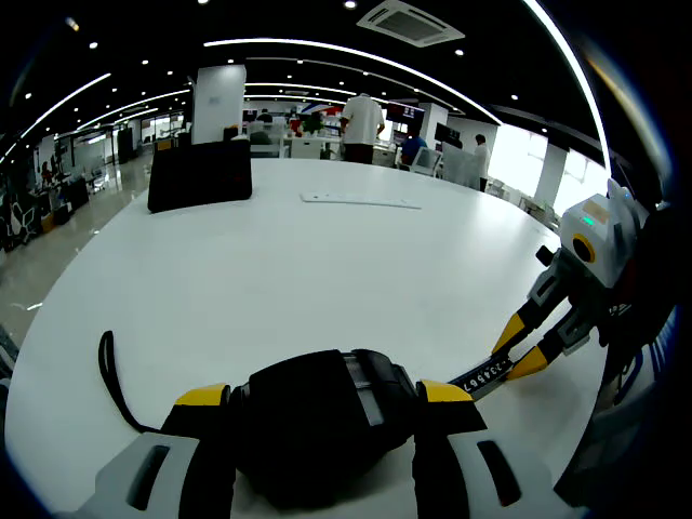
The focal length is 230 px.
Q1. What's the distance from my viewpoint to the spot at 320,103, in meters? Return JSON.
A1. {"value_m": 5.206}

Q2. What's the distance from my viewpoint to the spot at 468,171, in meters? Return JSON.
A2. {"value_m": 1.683}

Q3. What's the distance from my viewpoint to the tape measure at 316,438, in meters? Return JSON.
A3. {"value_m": 0.061}

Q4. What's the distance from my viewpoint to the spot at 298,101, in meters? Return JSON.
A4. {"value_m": 5.168}

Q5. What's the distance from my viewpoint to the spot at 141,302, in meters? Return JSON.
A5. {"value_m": 0.173}

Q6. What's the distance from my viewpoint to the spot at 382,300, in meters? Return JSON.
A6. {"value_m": 0.231}

